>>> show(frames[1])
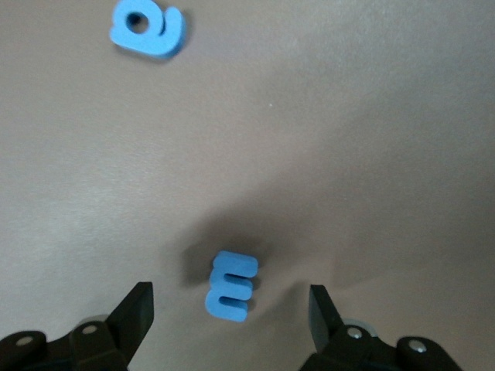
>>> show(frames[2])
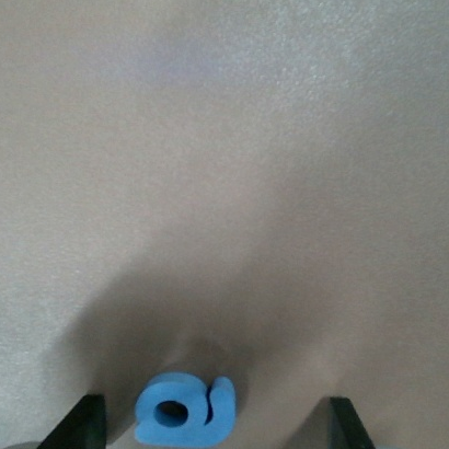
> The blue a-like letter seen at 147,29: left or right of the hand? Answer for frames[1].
left
